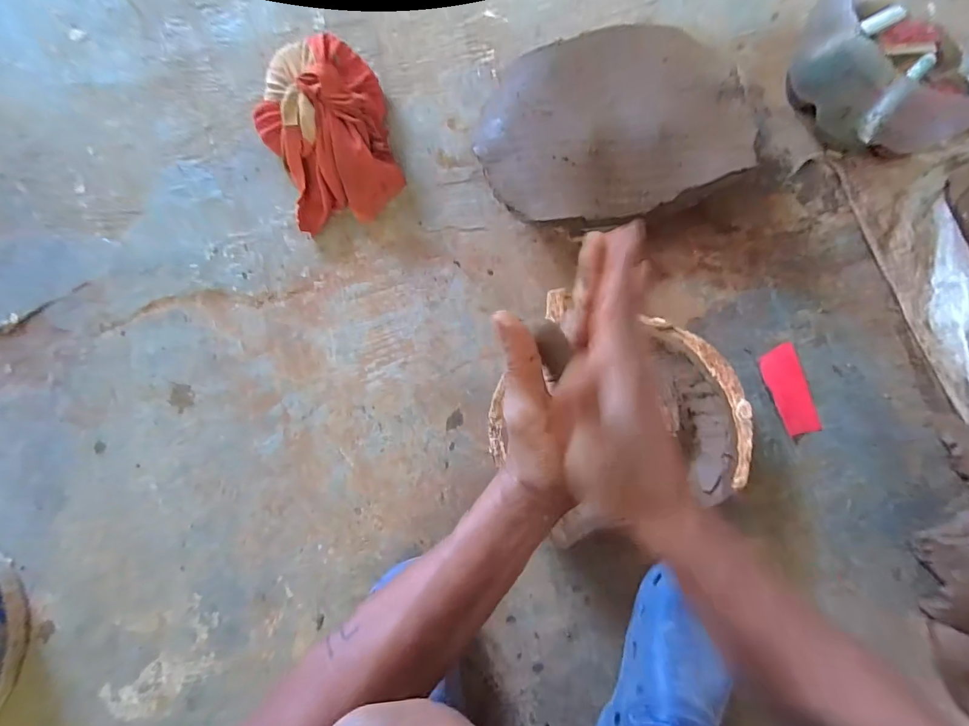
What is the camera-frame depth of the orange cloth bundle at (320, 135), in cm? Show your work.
Edge pixels: (294, 42), (366, 220)
Real size parallel to the image plane ≈ 25.5 cm
Size in the image = √((366 − 294)² + (220 − 42)²) = 192 px
Focal length ≈ 420 px
Distance = focal length × real size ÷ size in the image = 420 × 25.5 ÷ 192 = 55.8 cm
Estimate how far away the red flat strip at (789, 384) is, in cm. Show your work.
Edge pixels: (774, 347), (806, 434)
Real size parallel to the image plane ≈ 11.7 cm
Size in the image = √((806 − 774)² + (434 − 347)²) = 93 px
Distance = focal length × real size ÷ size in the image = 420 × 11.7 ÷ 93 = 52.8 cm
